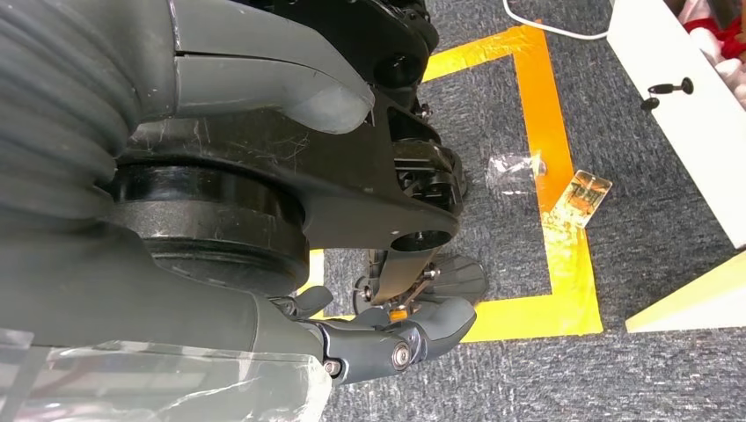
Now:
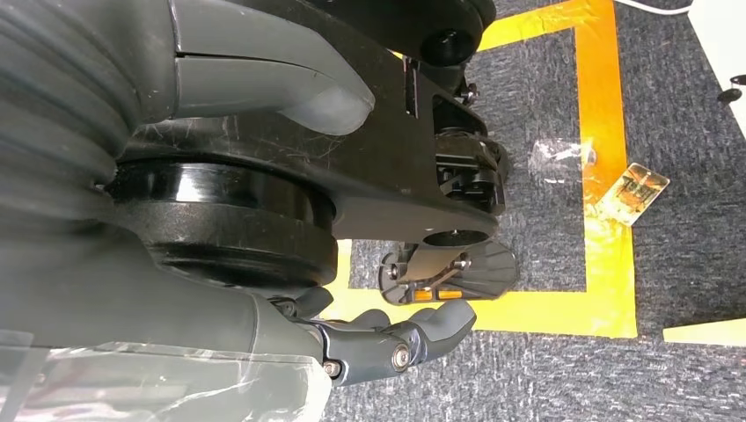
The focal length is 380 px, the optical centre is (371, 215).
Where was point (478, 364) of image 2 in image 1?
[458, 378]
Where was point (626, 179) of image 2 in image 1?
[575, 185]
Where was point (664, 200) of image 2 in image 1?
[610, 201]
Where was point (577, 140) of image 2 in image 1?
[527, 153]
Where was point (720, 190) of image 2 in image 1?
[655, 188]
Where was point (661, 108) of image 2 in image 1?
[596, 120]
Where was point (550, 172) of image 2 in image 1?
[506, 185]
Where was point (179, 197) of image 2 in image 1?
[154, 196]
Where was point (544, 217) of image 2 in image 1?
[506, 227]
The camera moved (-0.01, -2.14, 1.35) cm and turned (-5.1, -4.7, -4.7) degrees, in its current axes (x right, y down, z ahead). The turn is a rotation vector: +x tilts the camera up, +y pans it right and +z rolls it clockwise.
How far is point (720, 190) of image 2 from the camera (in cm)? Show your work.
Match in image 1: (655, 188)
Lens distortion: small
With the camera's turn undone = (655, 188) rotated by (5.1, 4.7, 4.7) degrees = (712, 177)
Parallax in y = 177 - 190 = -13 px
Pixels from centre = 177 - 215 = -38 px
Depth = (focal length · move down - pixels from centre · move ahead) / parallax = (380 · (-2.14) - (-38) · 1.35) / (-13) = (-813.2 - (-51.3)) / (-13) = -761.9 / (-13) = 58.6 cm
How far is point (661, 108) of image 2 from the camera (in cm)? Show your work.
Match in image 1: (596, 120)
Lens distortion: small
With the camera's turn undone = (596, 120) rotated by (5.1, 4.7, 4.7) degrees = (656, 99)
Parallax in y = 99 - 108 = -9 px, too small to triangulate
Depth by eye ≈ 67.3 cm
